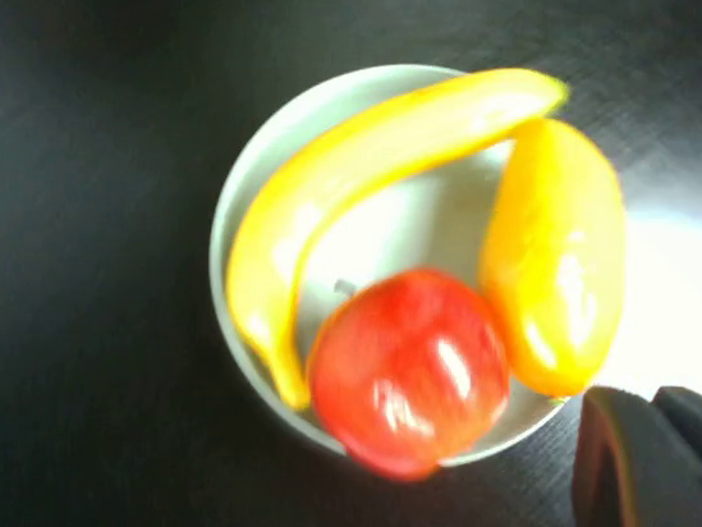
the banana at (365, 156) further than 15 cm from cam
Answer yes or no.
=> yes
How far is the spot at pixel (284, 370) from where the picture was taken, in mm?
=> Somewhere near 325 mm.
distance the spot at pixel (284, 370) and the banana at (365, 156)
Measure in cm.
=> roughly 9.7 cm
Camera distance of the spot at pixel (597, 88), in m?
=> Close to 0.391 m.
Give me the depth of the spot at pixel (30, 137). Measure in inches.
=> The spot at pixel (30, 137) sits about 15.1 in away.
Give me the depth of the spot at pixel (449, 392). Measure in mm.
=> 270 mm or so.
